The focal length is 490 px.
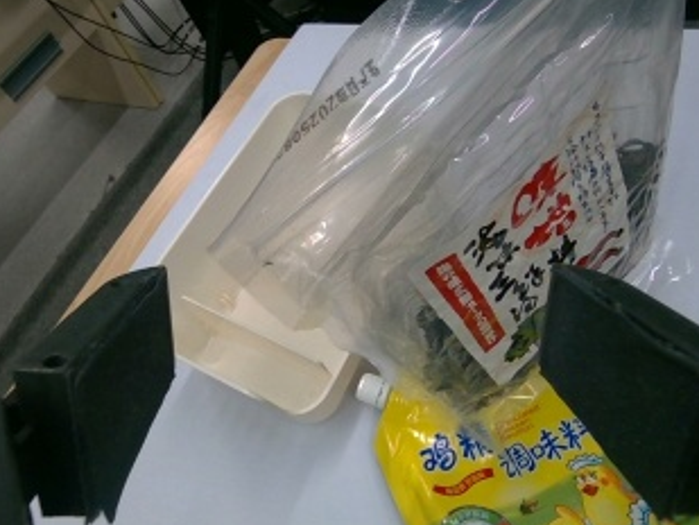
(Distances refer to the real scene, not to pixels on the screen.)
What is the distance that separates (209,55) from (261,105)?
98.5 cm

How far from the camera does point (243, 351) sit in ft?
1.245

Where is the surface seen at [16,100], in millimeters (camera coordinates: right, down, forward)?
(-886, -433, 1222)

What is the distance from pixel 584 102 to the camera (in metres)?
0.188

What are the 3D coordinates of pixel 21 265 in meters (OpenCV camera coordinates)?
(-0.977, 0.010, 1.369)

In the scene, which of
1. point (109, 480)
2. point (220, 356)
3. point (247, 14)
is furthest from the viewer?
point (247, 14)

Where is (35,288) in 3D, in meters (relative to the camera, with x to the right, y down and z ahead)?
(-0.894, 0.074, 1.311)

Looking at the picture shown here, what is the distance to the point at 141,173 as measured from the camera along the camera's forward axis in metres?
1.472

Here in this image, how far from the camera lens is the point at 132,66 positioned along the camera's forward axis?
1475 mm

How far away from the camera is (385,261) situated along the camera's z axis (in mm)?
182

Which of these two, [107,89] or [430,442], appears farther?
[107,89]

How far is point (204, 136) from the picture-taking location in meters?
0.572

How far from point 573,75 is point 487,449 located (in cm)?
22.2

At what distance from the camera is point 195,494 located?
13.15 inches

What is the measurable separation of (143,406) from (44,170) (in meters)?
1.849

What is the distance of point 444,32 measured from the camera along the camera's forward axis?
0.176m

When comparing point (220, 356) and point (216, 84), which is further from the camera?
point (216, 84)

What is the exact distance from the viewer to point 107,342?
68 millimetres

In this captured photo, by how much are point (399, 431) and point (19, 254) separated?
4.926 feet

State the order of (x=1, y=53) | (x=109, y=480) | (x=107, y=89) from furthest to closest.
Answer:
1. (x=107, y=89)
2. (x=1, y=53)
3. (x=109, y=480)

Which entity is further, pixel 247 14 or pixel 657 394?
pixel 247 14

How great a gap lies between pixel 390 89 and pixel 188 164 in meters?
0.427

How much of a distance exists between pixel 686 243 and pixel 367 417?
0.253 m
